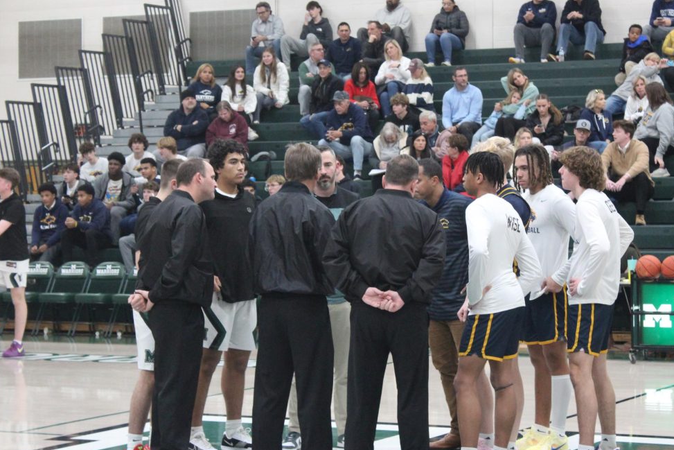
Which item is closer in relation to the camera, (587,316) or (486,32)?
(587,316)

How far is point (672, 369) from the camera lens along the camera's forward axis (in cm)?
1111

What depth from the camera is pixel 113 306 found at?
1533cm

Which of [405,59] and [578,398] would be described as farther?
[405,59]

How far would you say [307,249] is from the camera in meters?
5.99

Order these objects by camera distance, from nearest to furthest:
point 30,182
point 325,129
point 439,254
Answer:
point 439,254
point 325,129
point 30,182

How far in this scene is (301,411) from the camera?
5.96 metres

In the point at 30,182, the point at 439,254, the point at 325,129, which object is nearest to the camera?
the point at 439,254

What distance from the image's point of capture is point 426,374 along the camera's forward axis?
18.6 feet

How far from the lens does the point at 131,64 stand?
1945 cm

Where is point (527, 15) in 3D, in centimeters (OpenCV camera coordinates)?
(317, -349, 1808)

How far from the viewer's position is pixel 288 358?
19.7 feet

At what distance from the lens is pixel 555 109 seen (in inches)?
584

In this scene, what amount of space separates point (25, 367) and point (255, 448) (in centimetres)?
615

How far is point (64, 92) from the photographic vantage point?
1875 cm

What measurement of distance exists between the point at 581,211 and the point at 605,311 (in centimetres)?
59

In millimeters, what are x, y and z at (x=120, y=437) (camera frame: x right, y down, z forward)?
(-1463, 1440, 7429)

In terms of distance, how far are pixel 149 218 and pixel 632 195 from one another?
9.05m

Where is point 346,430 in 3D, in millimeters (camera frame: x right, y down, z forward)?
(48, 1086, 5758)

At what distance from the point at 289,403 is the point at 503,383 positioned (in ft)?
7.18

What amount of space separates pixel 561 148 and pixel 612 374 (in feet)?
15.6

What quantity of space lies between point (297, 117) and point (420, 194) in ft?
39.5

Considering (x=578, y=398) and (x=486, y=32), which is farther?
(x=486, y=32)
